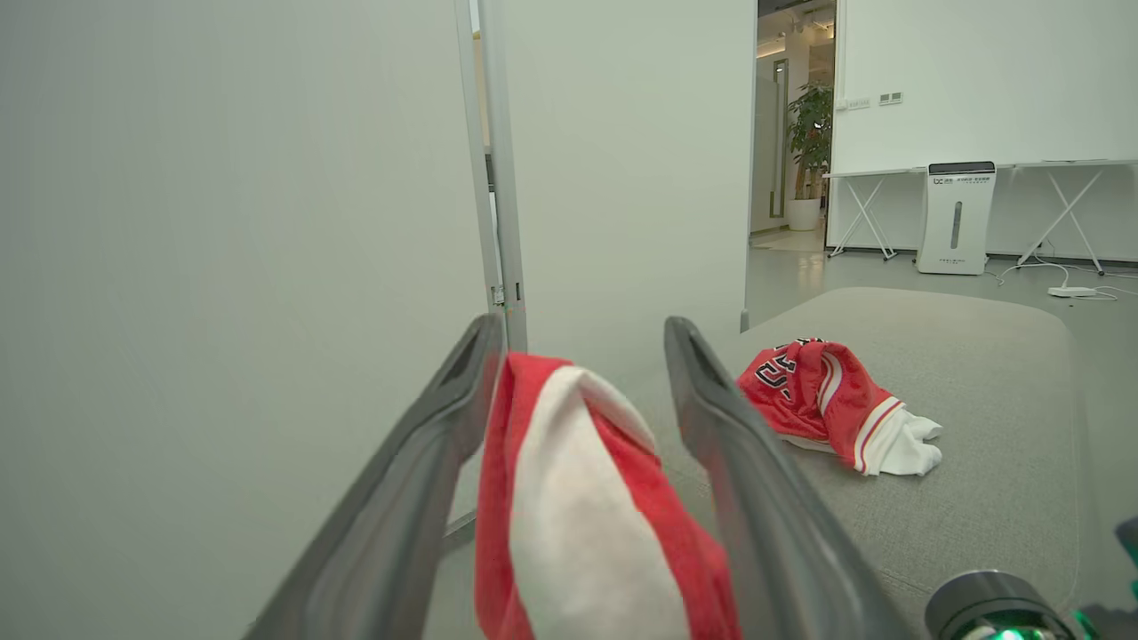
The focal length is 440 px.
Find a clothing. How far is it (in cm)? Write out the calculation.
Position in the image: (820, 401)
Edges: (814, 449), (871, 380)
Size in pixels = √((871 - 814)² + (449 - 380)²) = 89 px
Physical size ≈ 9.3 cm
Depth = focal length × physical size / size in pixels = 440 × 9.3 / 89 = 46.0 cm
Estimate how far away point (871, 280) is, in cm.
276.7
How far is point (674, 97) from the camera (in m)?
1.062
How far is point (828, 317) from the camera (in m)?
0.921
